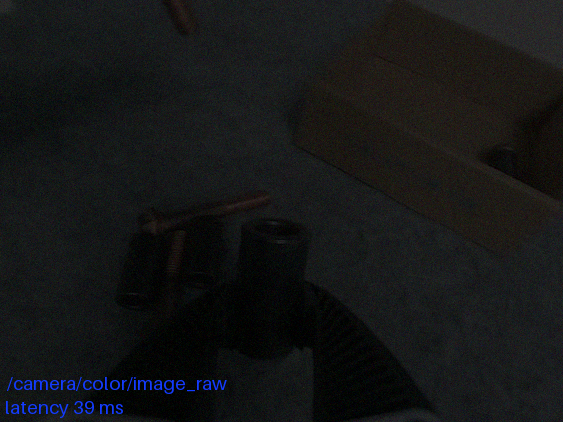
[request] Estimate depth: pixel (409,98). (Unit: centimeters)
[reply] That's 33.5 cm.
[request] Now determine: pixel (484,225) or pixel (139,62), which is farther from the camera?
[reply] That's pixel (139,62).
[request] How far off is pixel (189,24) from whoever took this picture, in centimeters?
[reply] It's 14.6 cm away.
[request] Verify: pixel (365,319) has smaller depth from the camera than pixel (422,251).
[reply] Yes.
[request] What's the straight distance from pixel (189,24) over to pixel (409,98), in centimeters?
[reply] approx 23.3 cm
